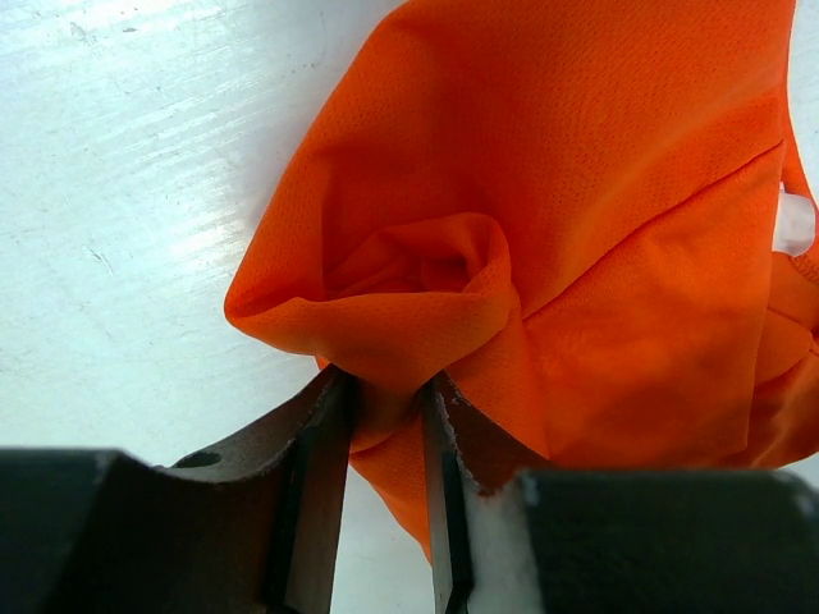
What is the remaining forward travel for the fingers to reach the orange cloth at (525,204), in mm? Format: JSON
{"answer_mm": 32}
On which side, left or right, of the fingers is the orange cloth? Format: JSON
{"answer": "right"}
